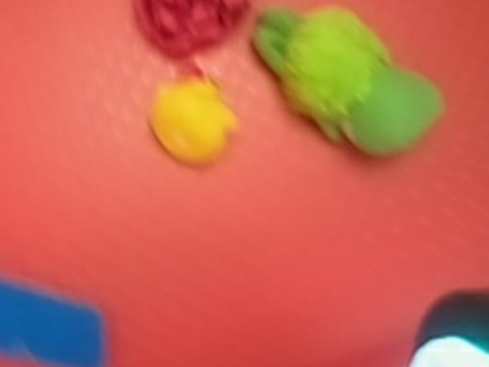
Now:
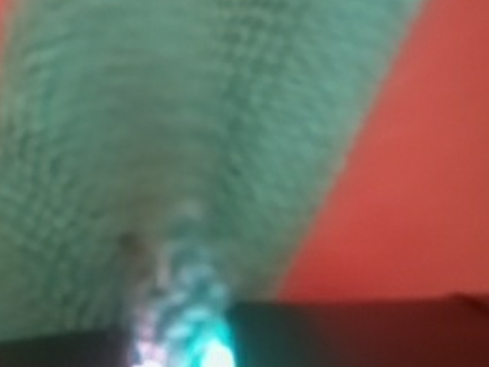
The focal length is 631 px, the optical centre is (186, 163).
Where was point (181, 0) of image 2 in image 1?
out of view
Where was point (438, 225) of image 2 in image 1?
[20, 38]
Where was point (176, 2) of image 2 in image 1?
out of view
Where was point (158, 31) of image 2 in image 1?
out of view
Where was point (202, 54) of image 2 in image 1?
out of view
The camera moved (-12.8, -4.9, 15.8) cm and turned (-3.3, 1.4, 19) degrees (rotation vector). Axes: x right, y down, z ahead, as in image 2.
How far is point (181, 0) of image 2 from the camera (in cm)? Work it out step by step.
Same point in image 1: out of view, so can't triangulate
Depth by eye ≈ 8.6 cm
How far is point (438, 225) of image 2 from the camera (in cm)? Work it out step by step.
Same point in image 1: (20, 38)
Lens distortion: small
Without the rotation = (20, 38) rotated by (3.3, -1.4, -19) degrees = (-37, 64)
Parallax in x = -37 - 438 = -475 px
Pixels from centre = -37 - 186 = -223 px
Depth = (focal length · move right - pixels from centre · move ahead) / parallax = (631 · (-12.8) - (-223) · 15.8) / (-475) = (-8076.8 - (-3523.4)) / (-475) = -4553.4 / (-475) = 9.6 cm
